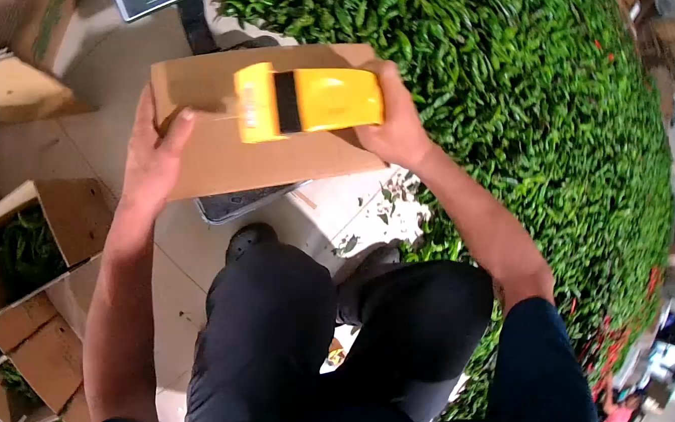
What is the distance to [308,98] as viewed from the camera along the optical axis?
0.828 ft

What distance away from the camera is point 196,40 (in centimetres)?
54.6

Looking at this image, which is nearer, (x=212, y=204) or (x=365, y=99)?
(x=365, y=99)

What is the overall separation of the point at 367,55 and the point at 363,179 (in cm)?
42.5

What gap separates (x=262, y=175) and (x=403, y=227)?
53.4 cm

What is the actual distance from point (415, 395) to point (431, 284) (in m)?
0.165

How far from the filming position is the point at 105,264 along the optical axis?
24.8 centimetres

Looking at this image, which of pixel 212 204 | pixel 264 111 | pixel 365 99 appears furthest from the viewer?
pixel 212 204

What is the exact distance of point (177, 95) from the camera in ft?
0.996

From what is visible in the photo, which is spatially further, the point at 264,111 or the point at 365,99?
the point at 365,99

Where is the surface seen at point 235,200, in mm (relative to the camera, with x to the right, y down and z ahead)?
(-203, -19, 592)

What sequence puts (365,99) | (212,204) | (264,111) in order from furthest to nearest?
(212,204) → (365,99) → (264,111)

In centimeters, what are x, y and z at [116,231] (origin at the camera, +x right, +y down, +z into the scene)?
(-21.9, 2.5, 25.2)

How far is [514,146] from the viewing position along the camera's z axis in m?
0.752

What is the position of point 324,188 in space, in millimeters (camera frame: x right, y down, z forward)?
(-32, -54, 739)

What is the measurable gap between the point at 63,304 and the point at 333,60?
83.5cm

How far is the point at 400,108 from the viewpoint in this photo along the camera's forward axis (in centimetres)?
31.3

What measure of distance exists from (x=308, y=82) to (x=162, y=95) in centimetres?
18.1

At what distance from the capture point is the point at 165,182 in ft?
0.936

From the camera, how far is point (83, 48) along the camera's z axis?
0.488 meters

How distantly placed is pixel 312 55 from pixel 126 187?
0.268 metres

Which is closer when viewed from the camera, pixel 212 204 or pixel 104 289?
pixel 104 289

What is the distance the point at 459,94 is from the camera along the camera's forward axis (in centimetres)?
71.5
